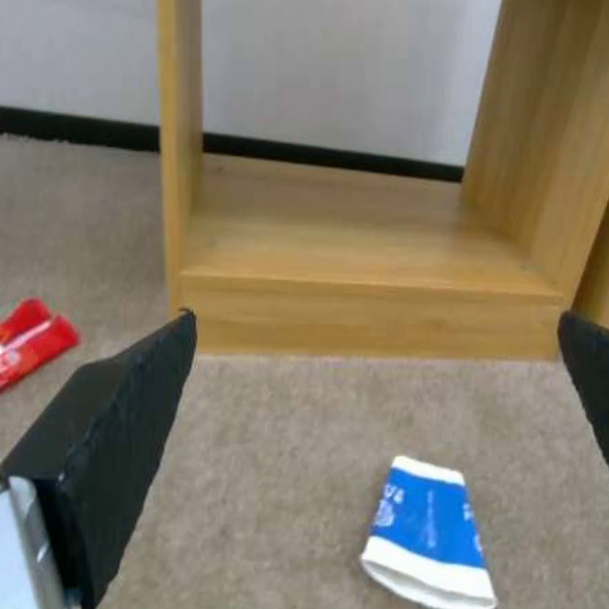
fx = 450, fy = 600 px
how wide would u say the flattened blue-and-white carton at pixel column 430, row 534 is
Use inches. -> 4.5 inches.
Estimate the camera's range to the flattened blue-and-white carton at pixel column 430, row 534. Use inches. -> 17.7 inches.
